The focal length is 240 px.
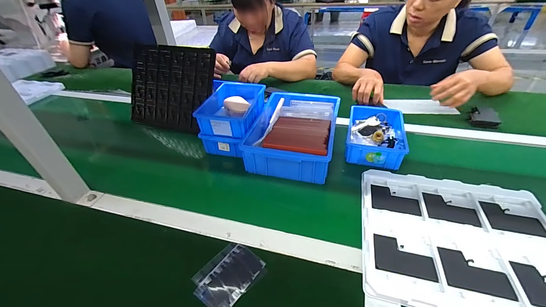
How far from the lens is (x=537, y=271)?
0.372 metres

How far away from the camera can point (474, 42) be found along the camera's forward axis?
0.855 m

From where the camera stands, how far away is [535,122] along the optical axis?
2.394 ft

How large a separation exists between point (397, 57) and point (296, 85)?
0.412 metres

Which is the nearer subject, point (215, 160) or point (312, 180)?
point (312, 180)

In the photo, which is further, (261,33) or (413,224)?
(261,33)

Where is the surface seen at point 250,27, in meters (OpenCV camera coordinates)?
(-0.092, -0.523, 1.000)

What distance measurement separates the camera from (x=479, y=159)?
2.713 ft

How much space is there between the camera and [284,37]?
1043 millimetres

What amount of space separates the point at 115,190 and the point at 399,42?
1100mm

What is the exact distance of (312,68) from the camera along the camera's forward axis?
103.0 cm

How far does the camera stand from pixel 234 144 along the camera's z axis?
24.25 inches

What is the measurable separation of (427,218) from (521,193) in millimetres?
215

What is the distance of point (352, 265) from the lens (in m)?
0.395

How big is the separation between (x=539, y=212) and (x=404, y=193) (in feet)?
0.750

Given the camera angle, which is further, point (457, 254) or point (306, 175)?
point (306, 175)

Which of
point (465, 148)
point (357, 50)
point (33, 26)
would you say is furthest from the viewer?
point (33, 26)

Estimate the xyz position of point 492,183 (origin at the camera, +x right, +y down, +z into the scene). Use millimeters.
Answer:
(481, 66, 529)

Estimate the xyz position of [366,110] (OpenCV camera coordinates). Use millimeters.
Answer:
(270, -125, 701)

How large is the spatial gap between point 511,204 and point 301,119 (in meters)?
0.463

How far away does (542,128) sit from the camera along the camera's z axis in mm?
706

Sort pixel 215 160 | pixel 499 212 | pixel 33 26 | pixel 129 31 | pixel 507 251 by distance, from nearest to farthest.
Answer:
pixel 507 251 < pixel 499 212 < pixel 215 160 < pixel 129 31 < pixel 33 26

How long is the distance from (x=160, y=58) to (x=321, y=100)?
51.1cm
